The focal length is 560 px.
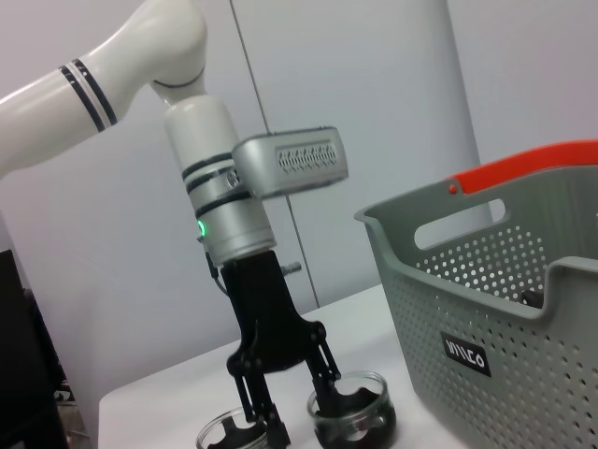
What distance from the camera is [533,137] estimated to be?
30.60 inches

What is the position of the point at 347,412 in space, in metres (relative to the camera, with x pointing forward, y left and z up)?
(0.501, -0.038, -0.163)

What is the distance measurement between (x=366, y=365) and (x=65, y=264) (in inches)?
18.40

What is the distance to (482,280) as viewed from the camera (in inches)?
24.43

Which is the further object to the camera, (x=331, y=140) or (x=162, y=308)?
(x=162, y=308)

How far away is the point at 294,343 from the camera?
0.48 meters

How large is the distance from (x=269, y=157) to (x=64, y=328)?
0.56 metres

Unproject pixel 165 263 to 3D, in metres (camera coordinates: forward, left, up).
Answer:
(0.874, 0.214, -0.057)

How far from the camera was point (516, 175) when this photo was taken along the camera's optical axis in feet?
2.02

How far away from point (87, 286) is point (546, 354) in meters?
0.70

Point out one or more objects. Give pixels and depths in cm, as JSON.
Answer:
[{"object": "teacup", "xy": [360, 404], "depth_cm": 50.8}]

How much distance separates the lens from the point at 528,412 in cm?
36.4

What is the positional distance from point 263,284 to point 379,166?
519mm

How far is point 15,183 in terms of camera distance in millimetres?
804

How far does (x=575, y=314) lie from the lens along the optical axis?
29.2 centimetres

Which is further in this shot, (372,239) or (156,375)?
(156,375)

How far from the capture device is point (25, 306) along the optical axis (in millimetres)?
761

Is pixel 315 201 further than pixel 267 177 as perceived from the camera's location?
Yes
